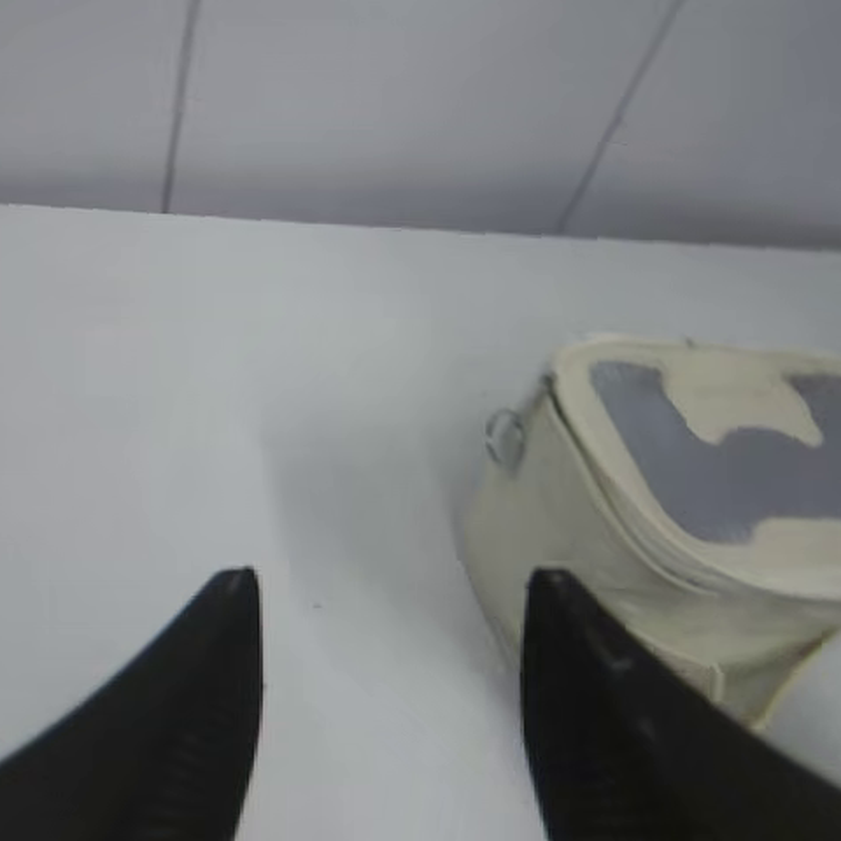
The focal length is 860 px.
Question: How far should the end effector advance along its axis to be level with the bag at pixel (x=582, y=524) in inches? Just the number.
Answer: 9.2

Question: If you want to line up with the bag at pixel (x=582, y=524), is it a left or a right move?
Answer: right

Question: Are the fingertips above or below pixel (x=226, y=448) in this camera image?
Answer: below

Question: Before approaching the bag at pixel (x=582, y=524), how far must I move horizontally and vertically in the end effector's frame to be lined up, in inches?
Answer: right: 3.4 and down: 4.5

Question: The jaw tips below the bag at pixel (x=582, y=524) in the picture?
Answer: yes

